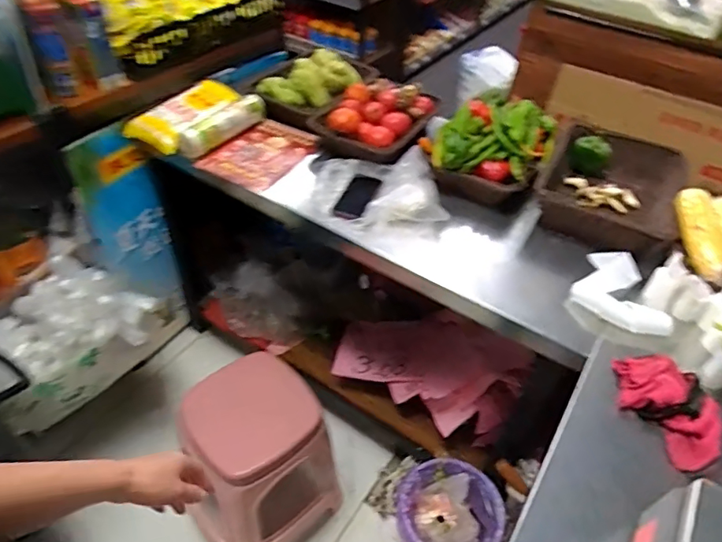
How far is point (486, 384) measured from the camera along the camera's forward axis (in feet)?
4.416

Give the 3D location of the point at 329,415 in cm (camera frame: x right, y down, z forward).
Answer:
(-10.0, 46.6, 166.1)

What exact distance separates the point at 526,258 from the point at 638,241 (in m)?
0.229

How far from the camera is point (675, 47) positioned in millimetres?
2150

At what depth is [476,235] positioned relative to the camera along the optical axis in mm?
1115

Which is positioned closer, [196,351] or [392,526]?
[392,526]

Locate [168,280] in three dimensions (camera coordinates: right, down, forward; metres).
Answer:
(-0.646, 0.033, 1.728)

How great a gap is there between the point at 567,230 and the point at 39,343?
1275mm

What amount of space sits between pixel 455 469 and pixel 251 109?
3.573ft

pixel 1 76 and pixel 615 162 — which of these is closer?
pixel 1 76

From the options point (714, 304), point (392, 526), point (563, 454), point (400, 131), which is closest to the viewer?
point (563, 454)

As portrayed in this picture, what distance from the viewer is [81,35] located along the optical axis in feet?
4.045

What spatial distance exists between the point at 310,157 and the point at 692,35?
5.717 ft

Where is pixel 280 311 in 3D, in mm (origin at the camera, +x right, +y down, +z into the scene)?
(-265, 134, 1707)

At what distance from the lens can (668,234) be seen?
3.446 ft

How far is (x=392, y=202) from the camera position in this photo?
1.107 m

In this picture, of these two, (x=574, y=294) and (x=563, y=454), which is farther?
(x=574, y=294)

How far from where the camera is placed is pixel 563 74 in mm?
2334

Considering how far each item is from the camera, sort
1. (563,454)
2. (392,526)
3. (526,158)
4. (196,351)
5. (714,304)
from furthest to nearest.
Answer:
(196,351)
(392,526)
(526,158)
(714,304)
(563,454)

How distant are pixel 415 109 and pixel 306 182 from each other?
0.383 metres

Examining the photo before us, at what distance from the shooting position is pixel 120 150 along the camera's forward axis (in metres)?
1.333

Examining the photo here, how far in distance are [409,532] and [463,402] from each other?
346 mm

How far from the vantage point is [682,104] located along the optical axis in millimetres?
2279
